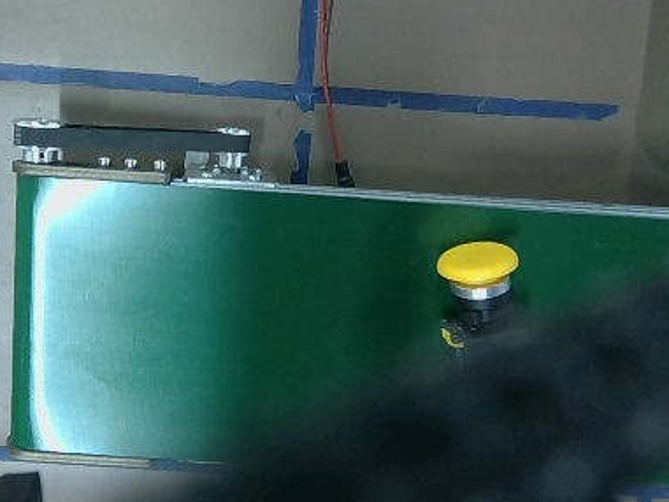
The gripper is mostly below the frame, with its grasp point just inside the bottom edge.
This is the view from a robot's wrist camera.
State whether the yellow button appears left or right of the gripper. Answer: right
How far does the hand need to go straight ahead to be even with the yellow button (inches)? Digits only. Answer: 10.0
